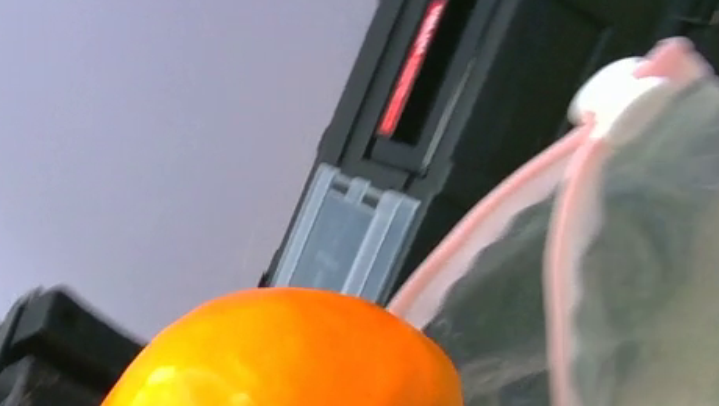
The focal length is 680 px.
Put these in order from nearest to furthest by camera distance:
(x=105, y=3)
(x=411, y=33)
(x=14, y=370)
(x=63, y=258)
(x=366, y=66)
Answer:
(x=14, y=370), (x=411, y=33), (x=366, y=66), (x=63, y=258), (x=105, y=3)

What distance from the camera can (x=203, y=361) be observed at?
9.5 centimetres

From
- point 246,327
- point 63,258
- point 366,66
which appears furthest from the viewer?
point 63,258

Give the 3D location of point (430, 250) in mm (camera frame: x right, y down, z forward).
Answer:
(38, 27, 384)

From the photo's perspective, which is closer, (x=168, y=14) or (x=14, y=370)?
(x=14, y=370)

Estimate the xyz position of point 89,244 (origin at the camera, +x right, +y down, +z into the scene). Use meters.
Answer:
(-0.288, 0.043, 0.695)

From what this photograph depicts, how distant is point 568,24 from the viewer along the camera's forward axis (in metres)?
0.385

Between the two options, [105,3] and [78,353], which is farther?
[105,3]

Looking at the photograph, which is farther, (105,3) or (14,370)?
(105,3)

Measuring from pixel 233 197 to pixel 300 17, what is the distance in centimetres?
26.2

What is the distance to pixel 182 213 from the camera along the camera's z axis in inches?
29.92

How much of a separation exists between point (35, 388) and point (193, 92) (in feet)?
2.180

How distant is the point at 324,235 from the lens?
46.5 cm

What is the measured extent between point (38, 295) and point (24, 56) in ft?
1.972

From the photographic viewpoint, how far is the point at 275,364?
9.5 centimetres

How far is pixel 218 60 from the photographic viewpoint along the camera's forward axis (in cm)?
82.2

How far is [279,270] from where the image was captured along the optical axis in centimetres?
50.2

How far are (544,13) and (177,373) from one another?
13.17 inches

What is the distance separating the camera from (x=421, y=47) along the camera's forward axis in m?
0.446

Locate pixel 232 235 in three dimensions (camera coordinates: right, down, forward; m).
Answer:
(-0.151, 0.038, 0.790)

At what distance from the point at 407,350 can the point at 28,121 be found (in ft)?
2.254

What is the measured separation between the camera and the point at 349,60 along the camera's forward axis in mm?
931

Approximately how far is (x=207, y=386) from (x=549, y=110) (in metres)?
0.331
